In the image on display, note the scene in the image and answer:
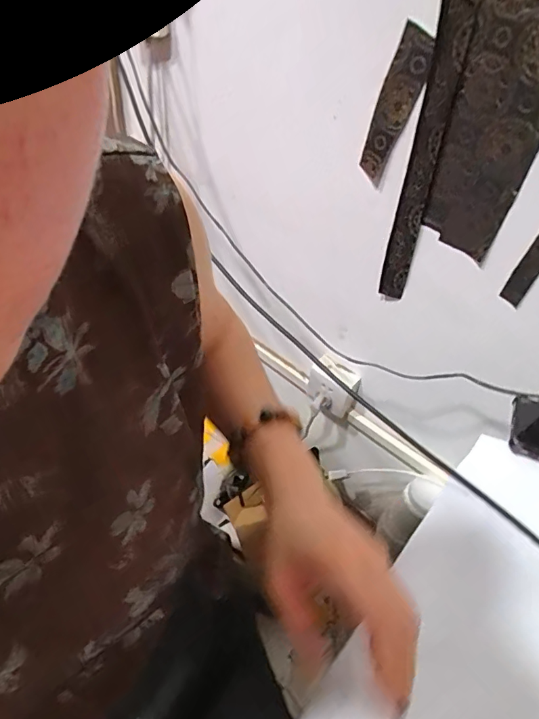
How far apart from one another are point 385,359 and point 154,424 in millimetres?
571

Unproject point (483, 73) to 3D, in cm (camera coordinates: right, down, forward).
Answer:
(22.9, -30.6, 50.5)

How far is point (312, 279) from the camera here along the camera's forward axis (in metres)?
0.794

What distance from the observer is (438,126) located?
0.557m

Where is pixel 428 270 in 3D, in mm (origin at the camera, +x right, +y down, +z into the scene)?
(222, -124, 659)

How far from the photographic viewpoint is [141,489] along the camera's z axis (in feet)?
0.891

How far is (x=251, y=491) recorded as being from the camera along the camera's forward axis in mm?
877

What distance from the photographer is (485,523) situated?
0.471 m

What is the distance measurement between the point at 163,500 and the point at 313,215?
56.8 cm

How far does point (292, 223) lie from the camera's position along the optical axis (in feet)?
2.544

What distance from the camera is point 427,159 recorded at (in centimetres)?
58.4

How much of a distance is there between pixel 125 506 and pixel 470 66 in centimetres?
55.3

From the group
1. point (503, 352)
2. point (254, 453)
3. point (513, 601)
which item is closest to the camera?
point (254, 453)

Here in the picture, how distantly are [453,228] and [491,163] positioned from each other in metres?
0.087

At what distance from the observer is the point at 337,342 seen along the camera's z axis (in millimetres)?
834

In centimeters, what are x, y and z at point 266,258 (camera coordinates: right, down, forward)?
(-0.5, -17.8, 83.0)

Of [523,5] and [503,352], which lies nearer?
[523,5]

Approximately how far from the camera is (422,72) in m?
0.540

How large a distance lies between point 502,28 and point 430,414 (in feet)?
1.756

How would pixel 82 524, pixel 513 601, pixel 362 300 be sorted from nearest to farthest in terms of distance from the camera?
pixel 82 524, pixel 513 601, pixel 362 300

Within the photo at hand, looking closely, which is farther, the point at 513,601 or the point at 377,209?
the point at 377,209

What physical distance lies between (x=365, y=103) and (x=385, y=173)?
0.090m

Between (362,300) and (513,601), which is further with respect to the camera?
(362,300)
